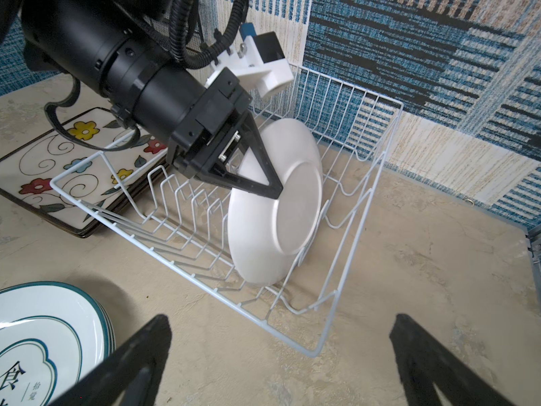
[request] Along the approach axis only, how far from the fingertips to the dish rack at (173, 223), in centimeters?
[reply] Roughly 25.9 cm.
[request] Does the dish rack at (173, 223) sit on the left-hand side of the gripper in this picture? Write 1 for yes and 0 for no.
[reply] 1
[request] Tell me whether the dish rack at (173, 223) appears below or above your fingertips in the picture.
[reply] In the picture, the dish rack at (173, 223) is above the fingertips.
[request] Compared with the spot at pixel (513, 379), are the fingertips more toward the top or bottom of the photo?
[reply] The fingertips are nearer the top of the photo than the spot at pixel (513, 379).
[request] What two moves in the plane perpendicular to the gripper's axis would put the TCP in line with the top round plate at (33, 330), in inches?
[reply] It's 11.4 in left and 6.1 in down.
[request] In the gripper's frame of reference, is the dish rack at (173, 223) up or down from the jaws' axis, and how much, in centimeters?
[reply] Move the gripper 11.2 cm down.
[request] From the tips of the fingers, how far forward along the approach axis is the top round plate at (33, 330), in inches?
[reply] 4.3 in from the fingertips.
